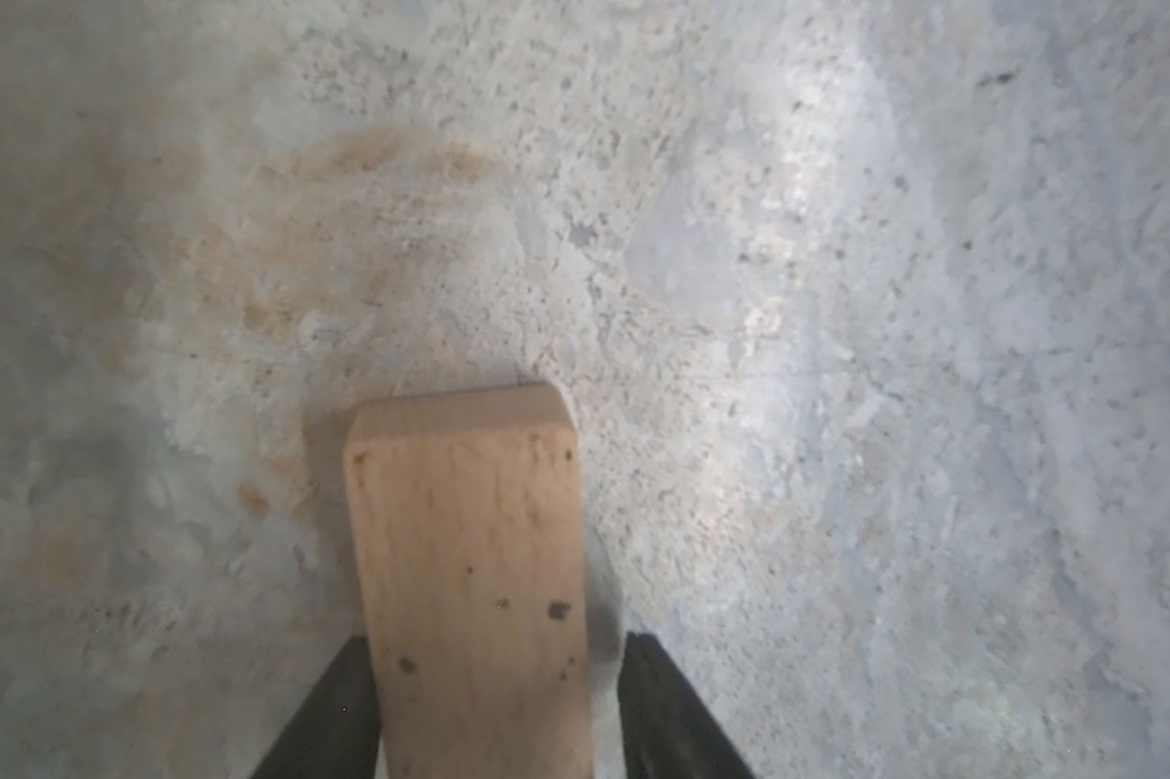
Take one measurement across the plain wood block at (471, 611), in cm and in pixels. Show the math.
Actual size ~ 2.8 cm
Edge pixels: (367, 622), (584, 601)
Size in pixels = sqrt((584 - 367)**2 + (622 - 601)**2) = 218 px
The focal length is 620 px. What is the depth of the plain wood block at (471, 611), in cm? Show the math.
Distance from the camera = focal length * actual size / size in pixels = 620 * 2.8 / 218 = 8.0 cm
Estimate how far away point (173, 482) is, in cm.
9.1
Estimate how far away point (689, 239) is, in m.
0.088
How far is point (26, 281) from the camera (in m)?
0.084
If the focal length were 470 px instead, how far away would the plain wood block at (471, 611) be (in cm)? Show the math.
Distance from the camera = focal length * actual size / size in pixels = 470 * 2.8 / 218 = 6.0 cm
